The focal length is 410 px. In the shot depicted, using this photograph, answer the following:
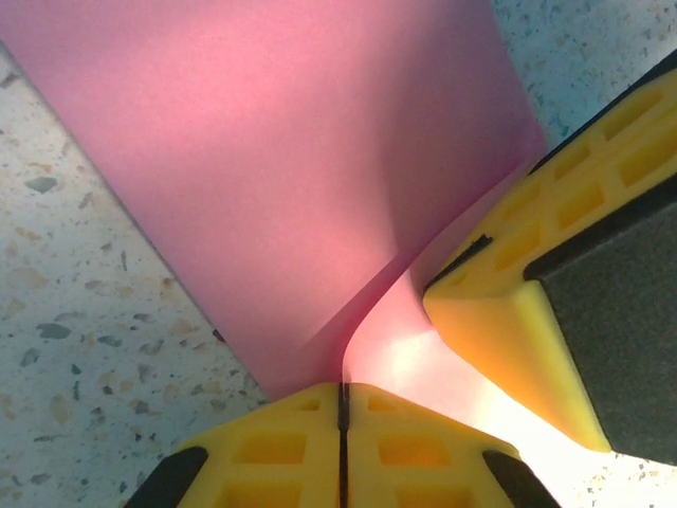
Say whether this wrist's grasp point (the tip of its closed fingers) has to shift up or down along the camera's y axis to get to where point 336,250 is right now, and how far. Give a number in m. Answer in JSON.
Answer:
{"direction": "up", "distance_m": 0.035}

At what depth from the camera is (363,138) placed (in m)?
0.09

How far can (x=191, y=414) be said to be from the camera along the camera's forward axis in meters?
0.08

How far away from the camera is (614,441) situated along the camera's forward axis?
66mm

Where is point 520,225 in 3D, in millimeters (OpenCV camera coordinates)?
(34, -5, 76)

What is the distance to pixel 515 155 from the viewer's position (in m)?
0.11

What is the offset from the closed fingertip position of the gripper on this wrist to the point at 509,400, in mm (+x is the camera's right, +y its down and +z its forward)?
(46, 6, 19)

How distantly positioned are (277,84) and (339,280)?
4.4cm

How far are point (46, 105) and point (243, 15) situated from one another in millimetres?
40

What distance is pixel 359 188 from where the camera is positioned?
0.09m

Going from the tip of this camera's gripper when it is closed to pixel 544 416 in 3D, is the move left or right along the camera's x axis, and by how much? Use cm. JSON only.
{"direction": "right", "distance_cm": 3.6}

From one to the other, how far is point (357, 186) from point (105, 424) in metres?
0.07

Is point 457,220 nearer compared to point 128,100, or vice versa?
point 128,100

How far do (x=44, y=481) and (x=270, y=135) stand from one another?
7.9 cm

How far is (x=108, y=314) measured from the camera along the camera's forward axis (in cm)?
7.7

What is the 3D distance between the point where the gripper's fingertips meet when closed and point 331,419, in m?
0.02

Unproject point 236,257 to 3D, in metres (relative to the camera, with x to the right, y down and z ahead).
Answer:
(-0.021, 0.001, 0.085)

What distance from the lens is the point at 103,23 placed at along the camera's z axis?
0.240ft

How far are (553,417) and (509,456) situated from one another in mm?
16

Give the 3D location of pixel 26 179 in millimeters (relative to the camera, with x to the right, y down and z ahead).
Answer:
(-54, -13, 71)

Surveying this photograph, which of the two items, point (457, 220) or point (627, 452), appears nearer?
point (627, 452)

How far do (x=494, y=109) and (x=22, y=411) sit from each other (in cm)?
12.0

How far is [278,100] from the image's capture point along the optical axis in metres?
0.09

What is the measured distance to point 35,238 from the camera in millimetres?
72
